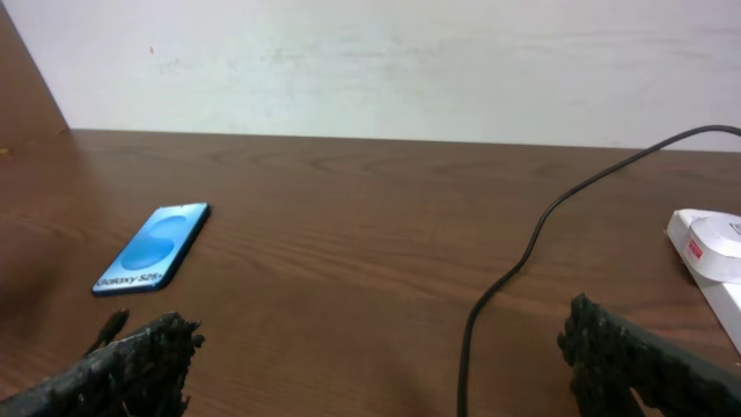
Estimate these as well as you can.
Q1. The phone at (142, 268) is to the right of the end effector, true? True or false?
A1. False.

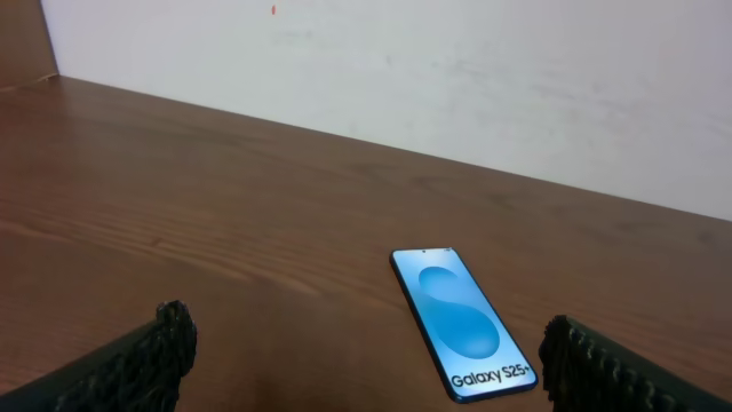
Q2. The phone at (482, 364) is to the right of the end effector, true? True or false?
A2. True.

